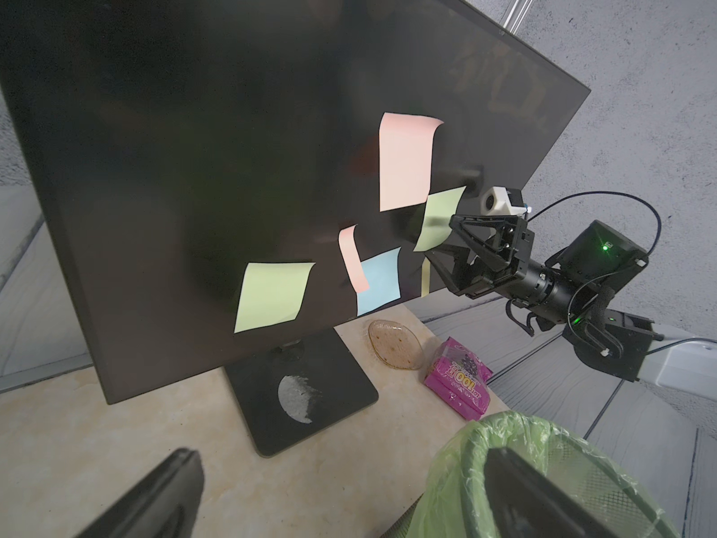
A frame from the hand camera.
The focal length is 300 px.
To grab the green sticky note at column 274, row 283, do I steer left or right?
Pretty sure it's left.

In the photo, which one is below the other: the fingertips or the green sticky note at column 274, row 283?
In the photo, the fingertips are below the green sticky note at column 274, row 283.

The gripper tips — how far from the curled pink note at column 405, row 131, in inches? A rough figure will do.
Approximately 10 inches.

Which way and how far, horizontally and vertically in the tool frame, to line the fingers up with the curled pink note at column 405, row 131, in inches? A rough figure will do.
The gripper should go 3 inches right and 3 inches up.

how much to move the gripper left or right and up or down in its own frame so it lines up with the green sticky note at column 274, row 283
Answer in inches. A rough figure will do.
Shift 2 inches left and 2 inches down.

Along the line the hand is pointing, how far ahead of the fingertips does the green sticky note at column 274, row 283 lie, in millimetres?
Around 209 millimetres forward.

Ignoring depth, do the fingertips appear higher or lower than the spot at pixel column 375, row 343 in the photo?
The fingertips are lower in the photo.

